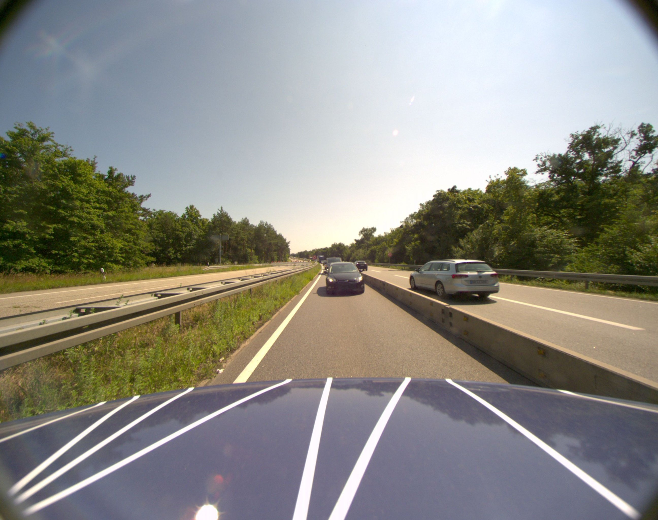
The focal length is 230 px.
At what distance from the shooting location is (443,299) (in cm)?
917

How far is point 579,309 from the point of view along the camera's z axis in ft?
22.9

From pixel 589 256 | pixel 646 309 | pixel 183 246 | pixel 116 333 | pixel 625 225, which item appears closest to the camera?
pixel 116 333

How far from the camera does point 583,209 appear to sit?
77.1 ft

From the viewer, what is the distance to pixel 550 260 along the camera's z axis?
16.1m

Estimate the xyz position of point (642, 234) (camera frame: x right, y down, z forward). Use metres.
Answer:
(15.27, -1.39, 11.32)

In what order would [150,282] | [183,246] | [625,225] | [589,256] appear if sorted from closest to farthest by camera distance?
[625,225], [589,256], [150,282], [183,246]

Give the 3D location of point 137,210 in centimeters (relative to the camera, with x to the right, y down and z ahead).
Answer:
(-2007, -544, 2406)

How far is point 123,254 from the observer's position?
2244cm

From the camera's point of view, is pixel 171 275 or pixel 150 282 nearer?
pixel 150 282

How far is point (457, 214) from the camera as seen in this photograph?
3029cm

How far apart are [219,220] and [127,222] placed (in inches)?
1516

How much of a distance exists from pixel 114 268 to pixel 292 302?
2047 cm

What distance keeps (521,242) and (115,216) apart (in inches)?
1375

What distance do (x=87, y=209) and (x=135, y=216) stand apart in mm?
5828

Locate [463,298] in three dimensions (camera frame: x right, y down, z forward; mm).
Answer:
(4134, 1115, 7174)

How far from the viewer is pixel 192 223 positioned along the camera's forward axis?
5903 cm

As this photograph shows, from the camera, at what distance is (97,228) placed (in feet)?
64.4

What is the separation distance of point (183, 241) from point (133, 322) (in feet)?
206

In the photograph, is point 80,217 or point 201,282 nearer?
point 201,282

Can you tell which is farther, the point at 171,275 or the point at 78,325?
the point at 171,275

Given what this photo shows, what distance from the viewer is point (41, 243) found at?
16.5m

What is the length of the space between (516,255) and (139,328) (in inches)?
931
